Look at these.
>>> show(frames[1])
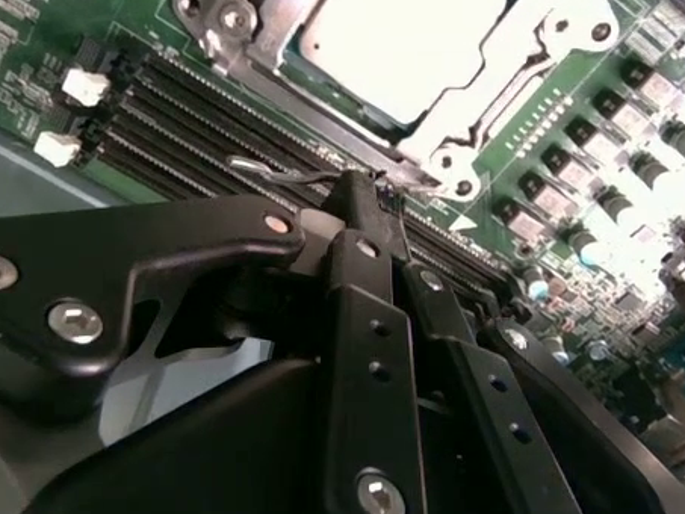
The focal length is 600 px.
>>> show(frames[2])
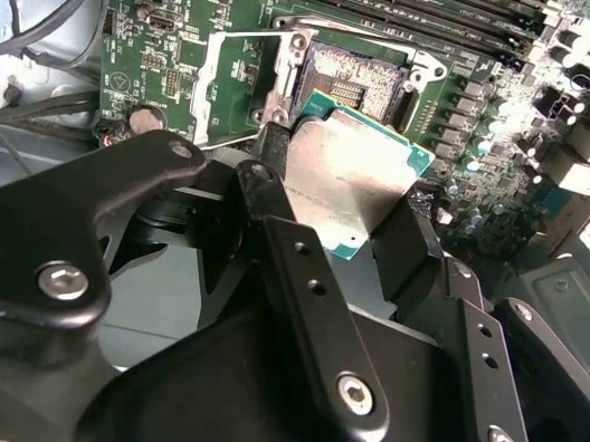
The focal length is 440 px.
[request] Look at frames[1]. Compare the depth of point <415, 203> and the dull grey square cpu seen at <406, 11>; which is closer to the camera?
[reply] The dull grey square cpu seen at <406, 11>
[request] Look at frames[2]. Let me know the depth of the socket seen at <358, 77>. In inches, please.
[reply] 9.9 inches
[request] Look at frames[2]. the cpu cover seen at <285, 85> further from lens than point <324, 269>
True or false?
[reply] True
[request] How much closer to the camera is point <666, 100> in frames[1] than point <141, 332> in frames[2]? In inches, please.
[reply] 1.8 inches
